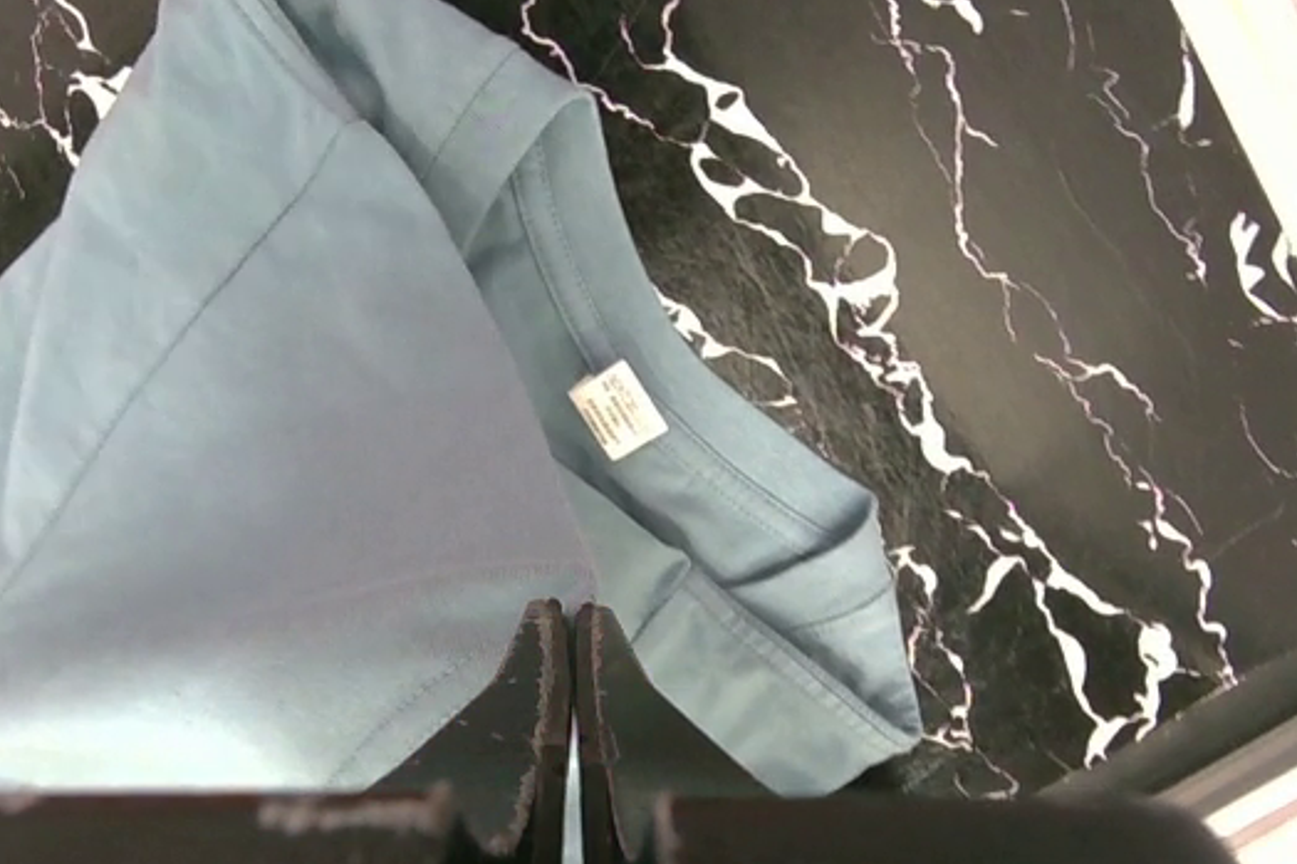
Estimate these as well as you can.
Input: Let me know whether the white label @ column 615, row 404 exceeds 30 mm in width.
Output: No
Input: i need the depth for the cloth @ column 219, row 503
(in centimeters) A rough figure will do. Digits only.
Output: 26
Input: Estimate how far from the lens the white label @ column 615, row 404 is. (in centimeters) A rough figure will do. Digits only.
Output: 29
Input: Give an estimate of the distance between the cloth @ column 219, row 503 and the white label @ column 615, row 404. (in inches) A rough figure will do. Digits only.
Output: 5
